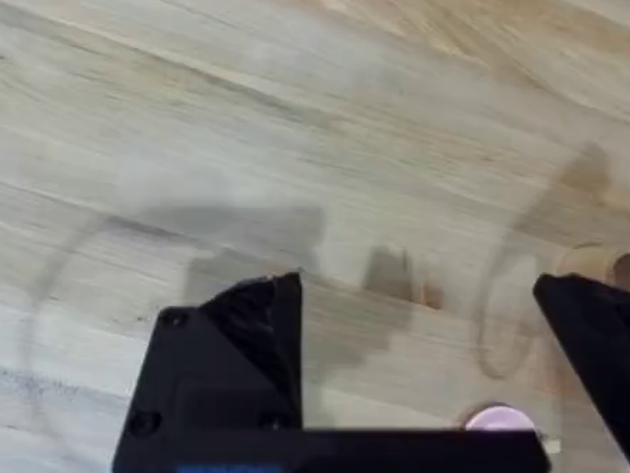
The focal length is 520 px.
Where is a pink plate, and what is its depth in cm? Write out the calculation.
Pixel: (494, 417)
Opposite edges: (469, 418), (530, 418)
Size in pixels = 530 − 469 = 61 px
Real size ≈ 5.7 cm
Depth = focal length × real size / size in pixels = 520 × 5.7 / 61 = 48.6 cm
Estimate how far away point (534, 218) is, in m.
0.484
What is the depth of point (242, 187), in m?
0.441
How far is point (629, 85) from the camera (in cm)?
50.5
